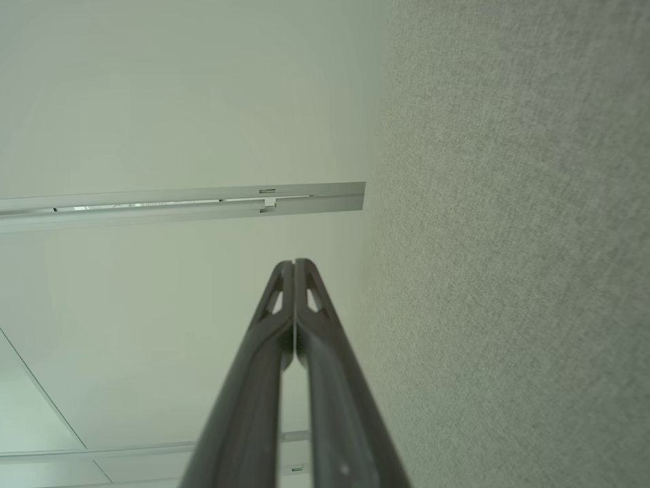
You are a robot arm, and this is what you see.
the point at (x=94, y=362) z distance from camera - 36.3 in
the point at (x=464, y=336) z distance from camera - 8.6 in
the point at (x=135, y=341) z distance from camera - 35.6 in
the point at (x=468, y=184) z distance from camera - 8.2 in
the point at (x=240, y=68) z distance from camera - 23.4 in
